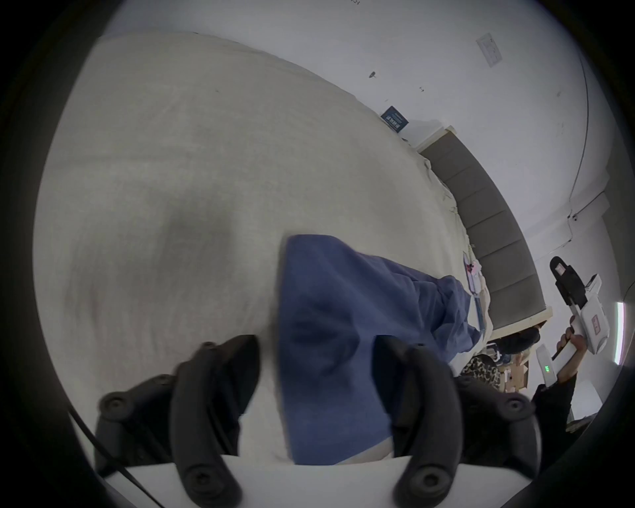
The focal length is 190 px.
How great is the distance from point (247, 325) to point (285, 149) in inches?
7.17

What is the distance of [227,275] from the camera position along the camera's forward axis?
107 mm

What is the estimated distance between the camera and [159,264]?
8.3 centimetres

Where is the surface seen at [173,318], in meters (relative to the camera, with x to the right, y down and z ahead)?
(-0.079, 0.035, 0.078)

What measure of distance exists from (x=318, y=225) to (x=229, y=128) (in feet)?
0.455

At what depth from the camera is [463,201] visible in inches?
29.07

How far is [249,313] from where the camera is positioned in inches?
4.21

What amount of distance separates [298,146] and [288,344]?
211 millimetres

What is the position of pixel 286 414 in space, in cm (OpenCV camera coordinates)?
(-2.0, 10.3, 9.0)

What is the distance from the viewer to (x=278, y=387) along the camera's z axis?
97mm

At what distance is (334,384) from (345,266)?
3.88 inches

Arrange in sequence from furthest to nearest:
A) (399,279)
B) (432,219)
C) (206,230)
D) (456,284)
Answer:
(432,219) > (456,284) > (399,279) > (206,230)

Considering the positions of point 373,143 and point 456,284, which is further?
point 373,143

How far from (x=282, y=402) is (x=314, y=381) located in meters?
0.026

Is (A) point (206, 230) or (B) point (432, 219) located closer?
(A) point (206, 230)

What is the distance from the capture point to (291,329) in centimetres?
11.8

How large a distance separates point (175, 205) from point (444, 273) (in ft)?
1.557

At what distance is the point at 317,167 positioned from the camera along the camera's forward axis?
209mm

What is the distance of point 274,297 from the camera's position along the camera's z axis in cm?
12.1

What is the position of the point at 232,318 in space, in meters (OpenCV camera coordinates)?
(-0.051, 0.038, 0.099)

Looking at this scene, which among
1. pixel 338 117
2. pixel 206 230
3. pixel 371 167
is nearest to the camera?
pixel 206 230

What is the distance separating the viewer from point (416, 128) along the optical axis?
92.5 cm
